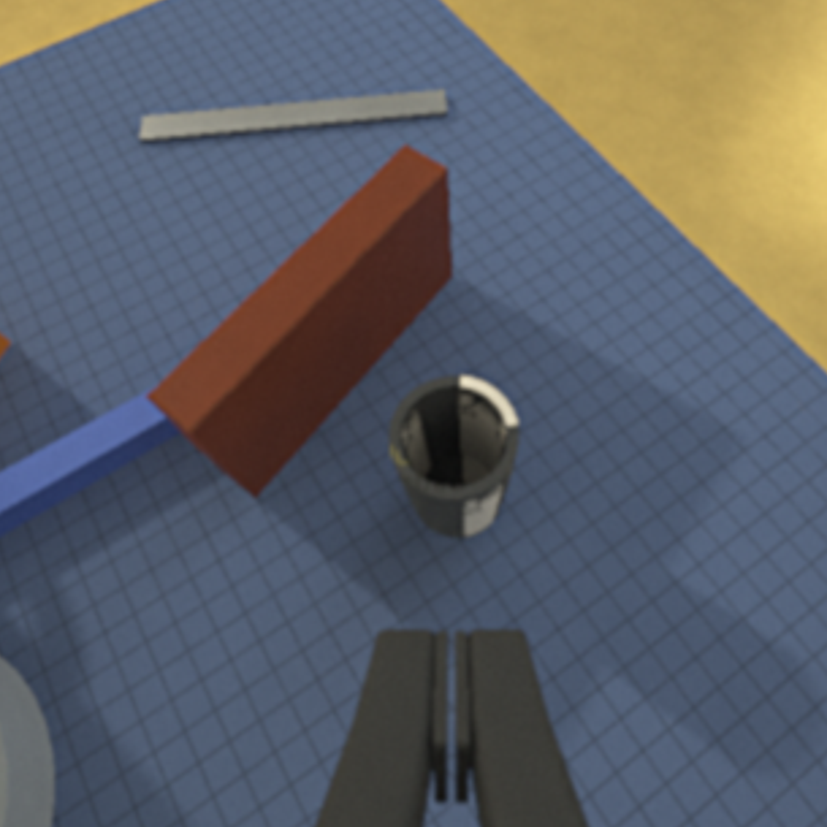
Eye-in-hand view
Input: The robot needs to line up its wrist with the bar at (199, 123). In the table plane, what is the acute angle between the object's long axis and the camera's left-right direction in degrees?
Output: 4°
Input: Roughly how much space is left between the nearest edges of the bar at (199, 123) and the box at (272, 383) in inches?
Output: 3.1 in
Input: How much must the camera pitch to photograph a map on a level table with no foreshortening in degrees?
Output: 23°
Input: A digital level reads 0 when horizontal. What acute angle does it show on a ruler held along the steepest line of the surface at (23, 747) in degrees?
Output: 90°
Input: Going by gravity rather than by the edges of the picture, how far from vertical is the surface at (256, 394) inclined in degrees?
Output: 0°
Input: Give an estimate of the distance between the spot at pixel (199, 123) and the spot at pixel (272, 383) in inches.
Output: 6.9 in
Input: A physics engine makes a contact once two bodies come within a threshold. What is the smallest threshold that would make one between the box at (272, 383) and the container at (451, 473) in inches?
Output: 1.5 in
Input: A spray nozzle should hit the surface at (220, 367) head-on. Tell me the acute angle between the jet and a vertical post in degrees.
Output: 0°
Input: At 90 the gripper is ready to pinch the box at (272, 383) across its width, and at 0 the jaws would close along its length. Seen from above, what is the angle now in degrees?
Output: 53°
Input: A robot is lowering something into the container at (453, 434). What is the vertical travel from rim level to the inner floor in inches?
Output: 2.1 in
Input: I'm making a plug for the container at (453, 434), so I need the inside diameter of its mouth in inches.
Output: 1.2 in
